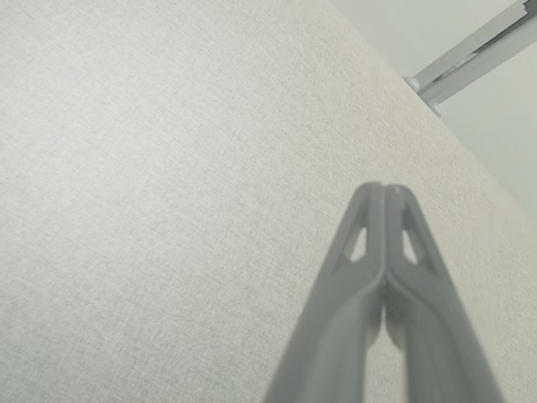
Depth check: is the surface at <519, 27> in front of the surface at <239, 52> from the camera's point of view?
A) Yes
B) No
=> B)
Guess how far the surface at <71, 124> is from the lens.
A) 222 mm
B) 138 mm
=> A)
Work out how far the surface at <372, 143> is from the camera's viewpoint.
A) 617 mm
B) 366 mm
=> B)
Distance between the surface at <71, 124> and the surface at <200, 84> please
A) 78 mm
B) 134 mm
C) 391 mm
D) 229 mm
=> A)
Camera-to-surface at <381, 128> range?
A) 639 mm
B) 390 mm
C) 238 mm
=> B)
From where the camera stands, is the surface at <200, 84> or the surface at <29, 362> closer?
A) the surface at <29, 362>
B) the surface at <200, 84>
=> A)
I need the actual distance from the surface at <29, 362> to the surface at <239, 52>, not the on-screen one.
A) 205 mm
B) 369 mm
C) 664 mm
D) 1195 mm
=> A)
